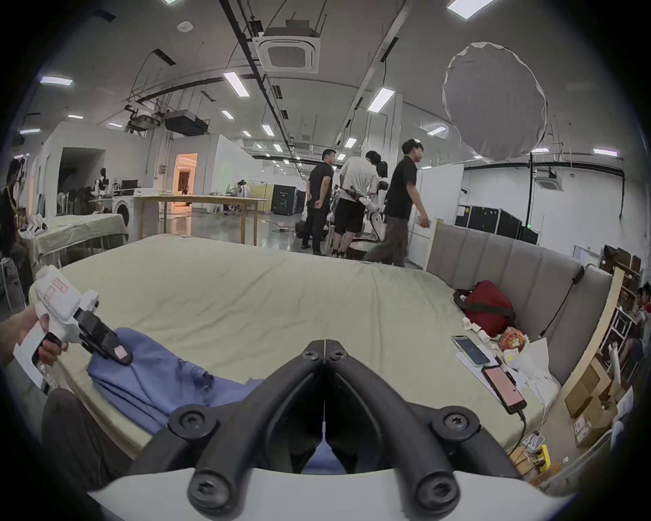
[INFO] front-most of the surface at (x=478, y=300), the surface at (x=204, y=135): surface at (x=478, y=300)
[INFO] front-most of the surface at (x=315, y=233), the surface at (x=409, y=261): surface at (x=315, y=233)
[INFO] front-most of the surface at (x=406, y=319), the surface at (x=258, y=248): surface at (x=406, y=319)
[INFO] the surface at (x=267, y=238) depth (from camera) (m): 3.7
